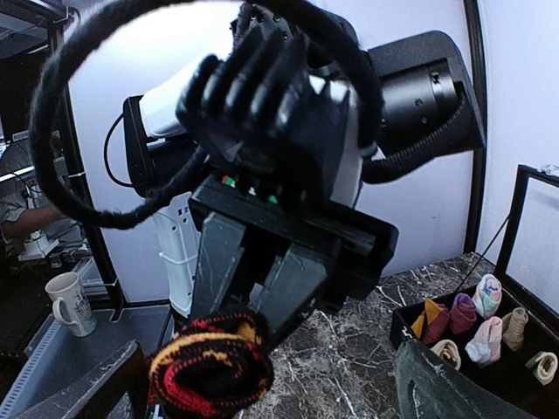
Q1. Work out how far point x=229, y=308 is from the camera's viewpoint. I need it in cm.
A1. 10.9 centimetres from the camera.

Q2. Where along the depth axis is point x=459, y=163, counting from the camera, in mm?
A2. I'd say 715 millimetres.

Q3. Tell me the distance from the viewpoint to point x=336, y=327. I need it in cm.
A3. Roughly 57.0 centimetres from the viewpoint.

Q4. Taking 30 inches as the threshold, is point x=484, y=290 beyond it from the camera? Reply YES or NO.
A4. NO.

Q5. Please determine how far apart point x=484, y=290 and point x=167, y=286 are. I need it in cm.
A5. Roughly 71.6 centimetres.

